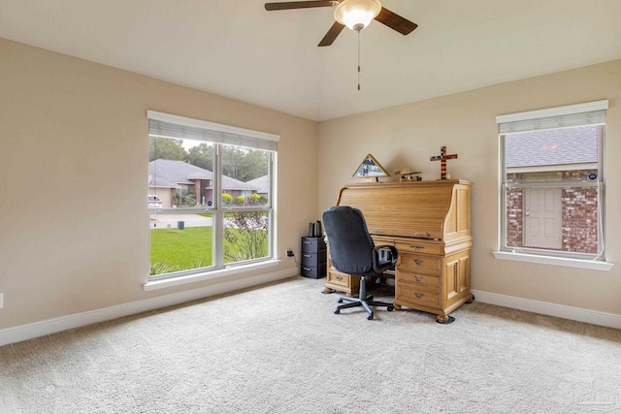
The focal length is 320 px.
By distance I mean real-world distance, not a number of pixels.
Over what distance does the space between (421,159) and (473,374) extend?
2.60 m

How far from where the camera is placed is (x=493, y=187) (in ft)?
11.4

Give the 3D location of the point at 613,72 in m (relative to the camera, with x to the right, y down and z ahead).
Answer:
(2.72, -1.21, 2.83)

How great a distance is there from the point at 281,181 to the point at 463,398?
134 inches

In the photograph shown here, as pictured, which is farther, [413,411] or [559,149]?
[559,149]

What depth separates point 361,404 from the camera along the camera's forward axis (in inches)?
69.3

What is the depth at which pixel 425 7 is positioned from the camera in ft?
7.27

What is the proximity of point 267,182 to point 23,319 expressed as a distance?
2911mm

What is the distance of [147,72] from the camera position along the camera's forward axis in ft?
10.3

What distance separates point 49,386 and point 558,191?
4.48 meters

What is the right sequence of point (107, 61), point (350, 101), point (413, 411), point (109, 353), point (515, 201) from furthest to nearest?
point (350, 101), point (515, 201), point (107, 61), point (109, 353), point (413, 411)

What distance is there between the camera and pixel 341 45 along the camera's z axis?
9.06 ft

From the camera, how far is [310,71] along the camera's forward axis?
3266mm

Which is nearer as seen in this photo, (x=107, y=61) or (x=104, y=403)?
(x=104, y=403)

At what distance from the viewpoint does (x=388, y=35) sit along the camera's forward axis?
258 cm

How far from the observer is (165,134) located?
11.1ft

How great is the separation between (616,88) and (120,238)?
15.7ft

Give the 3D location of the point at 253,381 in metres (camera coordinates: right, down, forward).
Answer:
(-0.36, 1.10, 1.98)

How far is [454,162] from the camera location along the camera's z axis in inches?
147

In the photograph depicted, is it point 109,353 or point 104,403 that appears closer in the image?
point 104,403

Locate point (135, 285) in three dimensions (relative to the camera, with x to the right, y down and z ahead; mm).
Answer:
(-1774, 796, 3195)

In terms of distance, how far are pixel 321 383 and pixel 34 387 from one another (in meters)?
1.74

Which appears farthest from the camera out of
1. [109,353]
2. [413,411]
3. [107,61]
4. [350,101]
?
[350,101]
